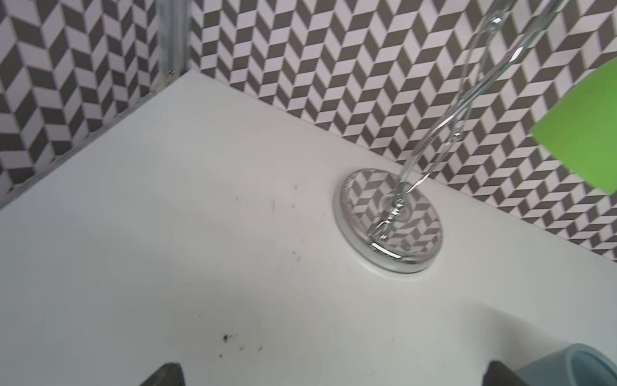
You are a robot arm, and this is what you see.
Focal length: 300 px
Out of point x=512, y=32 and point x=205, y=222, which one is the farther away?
point x=512, y=32
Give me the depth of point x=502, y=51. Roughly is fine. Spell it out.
fifteen inches
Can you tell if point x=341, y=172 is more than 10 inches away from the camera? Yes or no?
yes
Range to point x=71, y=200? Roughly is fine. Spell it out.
eleven inches
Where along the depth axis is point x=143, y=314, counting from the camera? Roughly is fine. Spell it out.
nine inches
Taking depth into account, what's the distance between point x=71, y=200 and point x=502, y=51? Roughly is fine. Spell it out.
twenty inches
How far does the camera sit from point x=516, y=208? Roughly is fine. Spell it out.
twenty inches
